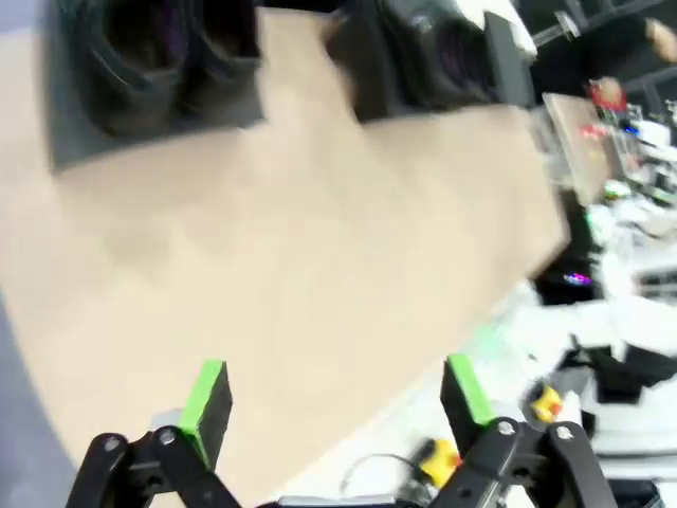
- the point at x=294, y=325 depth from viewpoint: 0.43 m
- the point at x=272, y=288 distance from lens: 0.42 m
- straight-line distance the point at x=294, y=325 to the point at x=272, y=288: 0.05 m
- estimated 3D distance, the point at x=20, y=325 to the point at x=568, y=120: 2.40 m
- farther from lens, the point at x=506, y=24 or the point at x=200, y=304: the point at x=506, y=24
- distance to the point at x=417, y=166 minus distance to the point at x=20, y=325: 0.36 m
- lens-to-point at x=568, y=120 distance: 1.82 m
